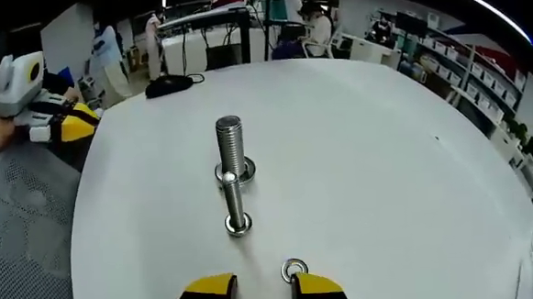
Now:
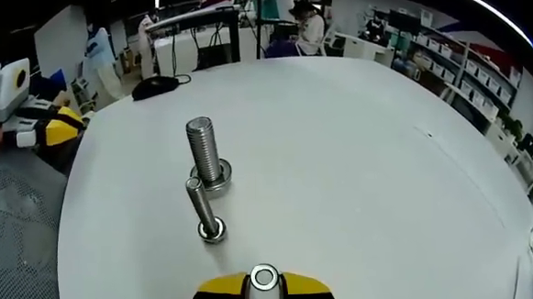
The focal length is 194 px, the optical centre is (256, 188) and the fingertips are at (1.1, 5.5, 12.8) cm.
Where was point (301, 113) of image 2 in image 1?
[316, 115]
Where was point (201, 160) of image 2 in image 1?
[227, 158]
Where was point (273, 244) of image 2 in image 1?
[296, 239]
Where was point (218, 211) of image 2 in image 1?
[242, 207]
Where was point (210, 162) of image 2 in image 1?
[236, 160]
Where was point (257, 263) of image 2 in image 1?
[286, 258]
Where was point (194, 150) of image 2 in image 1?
[221, 148]
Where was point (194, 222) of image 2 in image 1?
[220, 217]
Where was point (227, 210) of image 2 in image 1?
[250, 206]
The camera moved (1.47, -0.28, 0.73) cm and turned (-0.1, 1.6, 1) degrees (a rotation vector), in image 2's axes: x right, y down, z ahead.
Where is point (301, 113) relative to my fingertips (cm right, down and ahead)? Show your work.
Same point in image 1: (316, 115)
Lens distortion: small
With the camera's turn undone = (316, 115) rotated by (0.1, -1.6, -1) degrees = (309, 114)
Shift in x = 309 - 301 = 8 px, too small to triangulate
Depth ≈ 25.6 cm
Right of the camera ≈ 6.4 cm
Down from the camera ≈ -10.8 cm
From the fingertips = (right, down, depth) - fingertips = (6.4, -10.8, 25.6) - (1.1, 5.5, 12.8) = (5.3, -16.3, 12.8) cm
Would the fingertips close on that exact spot? no
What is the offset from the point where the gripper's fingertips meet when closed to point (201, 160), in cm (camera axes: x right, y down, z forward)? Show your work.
Same point in image 1: (227, 158)
Lens distortion: too large to triangulate
Depth ≈ 14.0 cm
Right of the camera ≈ -4.1 cm
Down from the camera ≈ -2.1 cm
From the fingertips = (right, down, depth) - fingertips = (-4.1, -2.1, 14.0) - (1.1, 5.5, 12.8) = (-5.2, -7.6, 1.2) cm
Would the fingertips close on that exact spot? no
